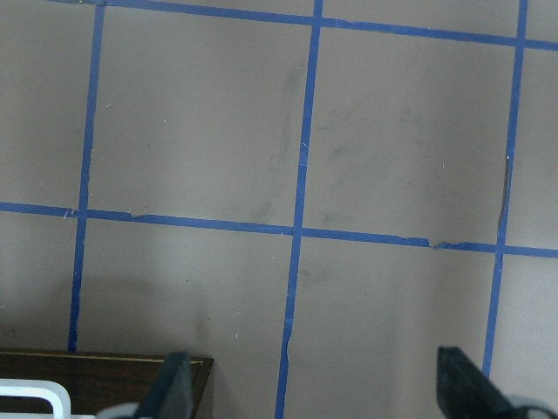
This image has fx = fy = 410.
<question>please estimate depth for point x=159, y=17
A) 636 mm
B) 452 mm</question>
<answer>B)</answer>
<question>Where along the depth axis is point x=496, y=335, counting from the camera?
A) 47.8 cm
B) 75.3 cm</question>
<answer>A)</answer>
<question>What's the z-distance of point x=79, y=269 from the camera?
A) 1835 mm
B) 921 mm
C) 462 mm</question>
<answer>C)</answer>
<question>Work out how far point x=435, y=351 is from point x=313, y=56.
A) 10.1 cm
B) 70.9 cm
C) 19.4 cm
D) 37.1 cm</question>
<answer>D)</answer>
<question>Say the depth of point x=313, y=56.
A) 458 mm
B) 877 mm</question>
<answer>A)</answer>
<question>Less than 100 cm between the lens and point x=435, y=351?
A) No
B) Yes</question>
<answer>B)</answer>
